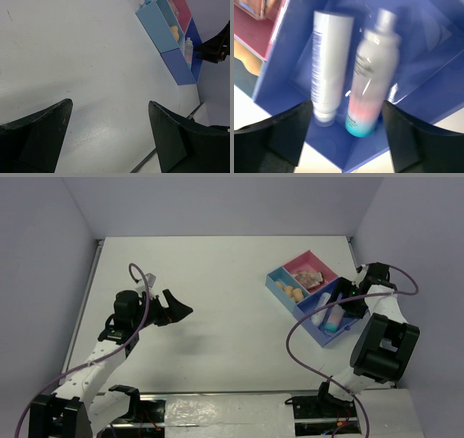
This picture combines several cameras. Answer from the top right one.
Does the teal cap at [360, 129] lie on the left-hand or right-hand side of the gripper? Reply in plain English. To grasp the teal cap at [360, 129], the jaws have to slide right.
Let me know the depth of the teal cap at [360, 129]. Reply in plain English. The distance from the camera to the teal cap at [360, 129] is 0.188 m.
